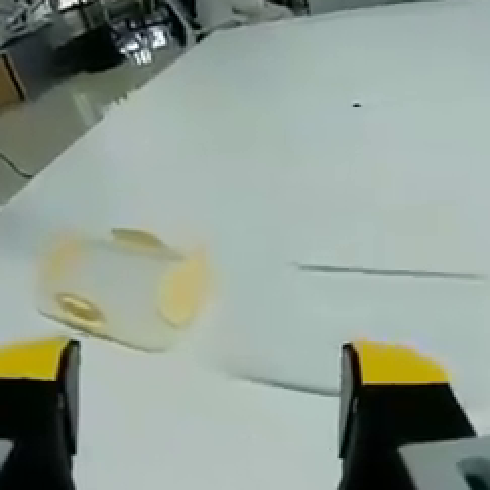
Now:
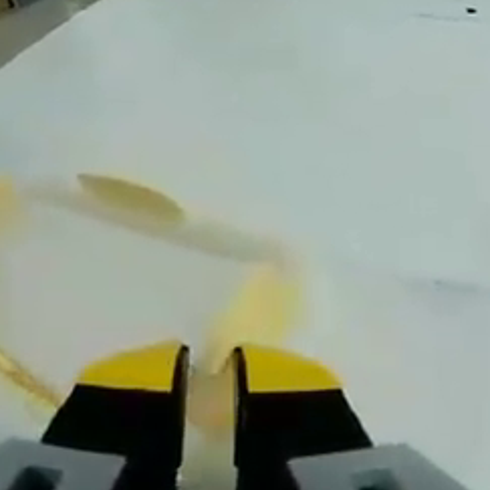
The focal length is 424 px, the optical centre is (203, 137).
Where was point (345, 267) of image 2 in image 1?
[239, 263]
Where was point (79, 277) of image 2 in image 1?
[115, 280]
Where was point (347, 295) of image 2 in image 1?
[238, 274]
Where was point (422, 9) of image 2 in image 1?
[327, 108]
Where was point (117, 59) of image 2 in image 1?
[128, 162]
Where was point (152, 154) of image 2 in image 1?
[151, 220]
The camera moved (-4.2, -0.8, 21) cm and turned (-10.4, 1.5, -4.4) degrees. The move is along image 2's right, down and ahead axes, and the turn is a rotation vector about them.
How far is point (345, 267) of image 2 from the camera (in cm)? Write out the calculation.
Match in image 1: (239, 263)
Lens distortion: too large to triangulate
Depth: about 16.2 cm
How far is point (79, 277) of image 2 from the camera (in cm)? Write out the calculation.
Match in image 1: (115, 280)
Lens distortion: too large to triangulate
Depth: about 18.8 cm
